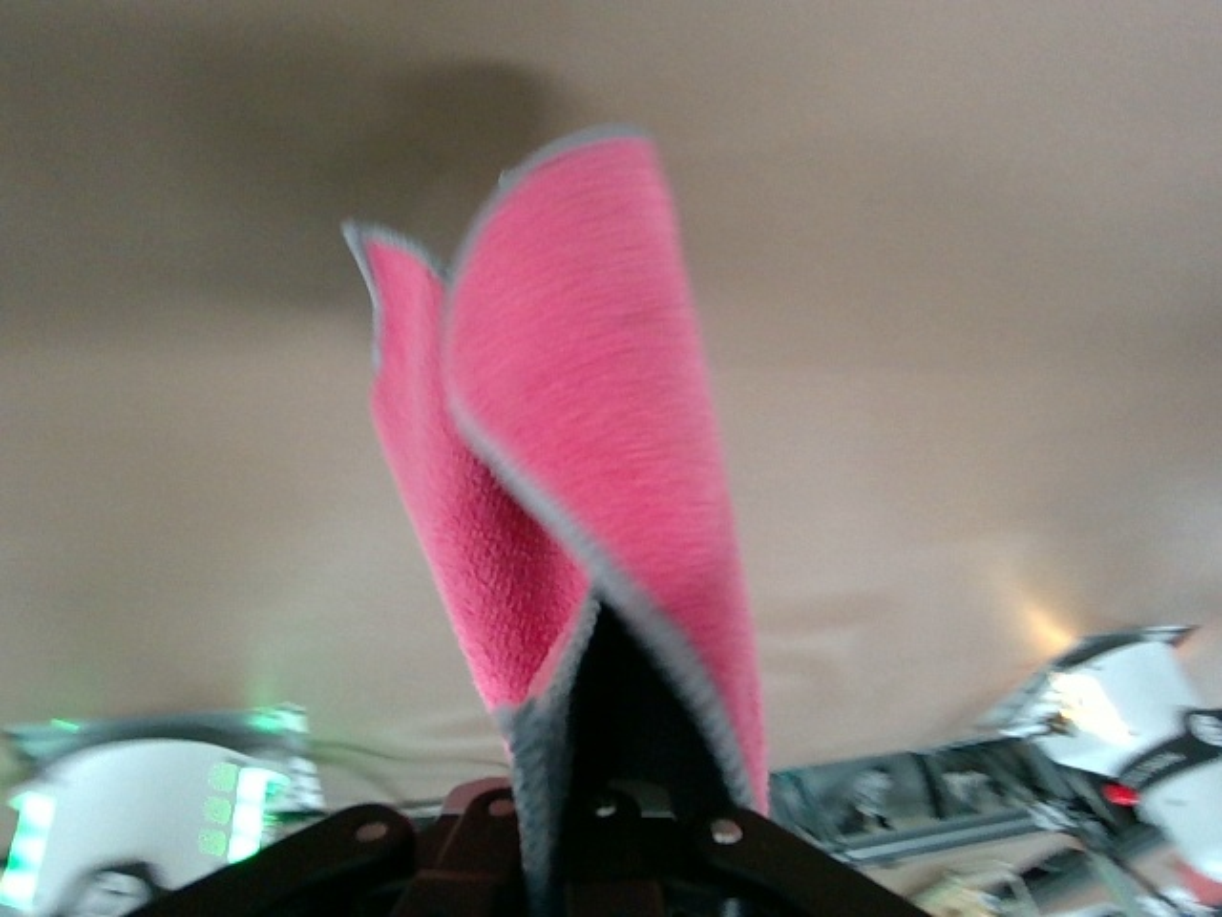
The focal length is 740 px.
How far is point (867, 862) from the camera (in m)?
1.46
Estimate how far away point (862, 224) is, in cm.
38.0
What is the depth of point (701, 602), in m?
0.14
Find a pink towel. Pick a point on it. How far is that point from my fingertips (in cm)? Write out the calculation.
Where the fingertips would meet: at (570, 746), depth ~ 16.4 cm
Pink towel: at (545, 405), depth ~ 15.8 cm
Forward = object depth - fingertip depth = 15.8 - 16.4 = -0.6 cm
Right of the fingertips ~ -0.5 cm
Down from the fingertips ~ -7.5 cm
Straight-line distance = sqrt(forward**2 + right**2 + down**2) = sqrt((-0.6)**2 + (-0.5)**2 + (-7.5)**2) = 7.5 cm
